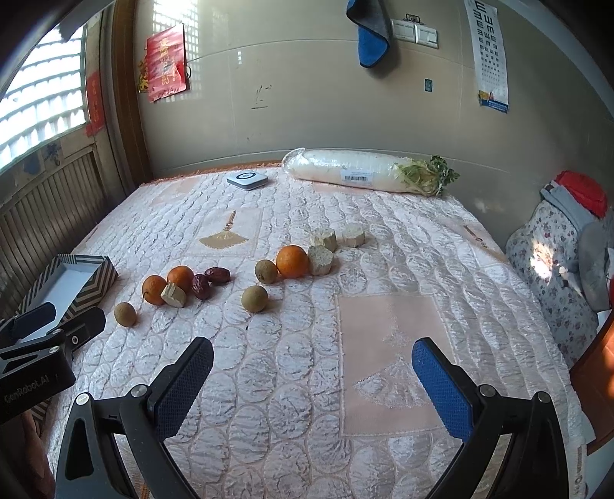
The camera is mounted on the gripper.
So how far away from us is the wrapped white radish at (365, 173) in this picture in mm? Roughly 387 millimetres.
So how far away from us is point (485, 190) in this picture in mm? Roughly 777 millimetres.
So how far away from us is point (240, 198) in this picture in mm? Roughly 415 millimetres.
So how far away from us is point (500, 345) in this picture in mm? Roughly 166 millimetres.
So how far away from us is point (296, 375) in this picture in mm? Roughly 171 millimetres.
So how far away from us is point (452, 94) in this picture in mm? Roughly 538 millimetres.
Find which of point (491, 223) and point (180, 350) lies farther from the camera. Point (491, 223).
